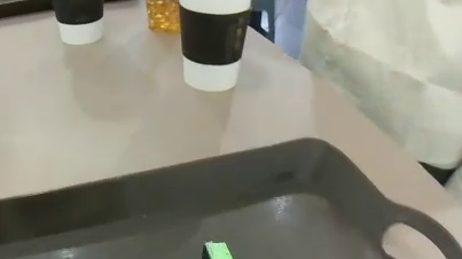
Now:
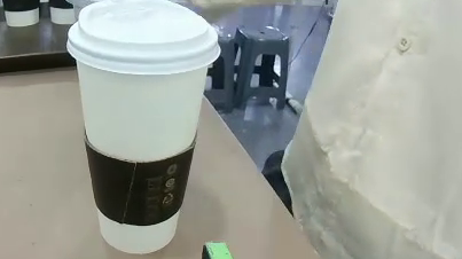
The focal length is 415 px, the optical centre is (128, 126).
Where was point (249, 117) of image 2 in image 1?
hidden
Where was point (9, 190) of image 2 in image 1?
[107, 68]
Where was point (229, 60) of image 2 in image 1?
hidden
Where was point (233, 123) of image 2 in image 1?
hidden
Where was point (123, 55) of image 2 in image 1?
out of view
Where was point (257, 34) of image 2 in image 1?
out of view
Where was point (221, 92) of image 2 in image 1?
hidden
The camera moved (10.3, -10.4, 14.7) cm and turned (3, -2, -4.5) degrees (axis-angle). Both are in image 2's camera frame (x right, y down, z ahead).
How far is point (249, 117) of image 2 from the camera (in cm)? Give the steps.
Same point in image 1: hidden, so can't triangulate
Depth by eye ~ 226.2 cm
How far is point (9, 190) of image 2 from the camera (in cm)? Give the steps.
Same point in image 1: (107, 68)
Lens distortion: small
Without the rotation = (107, 68) rotated by (-3, 2, 4.5) degrees = (125, 89)
Shift in x = 125 - 9 = 116 px
Pixels from centre = 125 - 128 = -3 px
Depth = (focal length * move right - pixels from centre * move ahead) / shift = (415 * 10.3 - (-3) * 14.7) / 116 = (4274.5 - (-44.1)) / 116 = 4318.6 / 116 = 37.2 cm
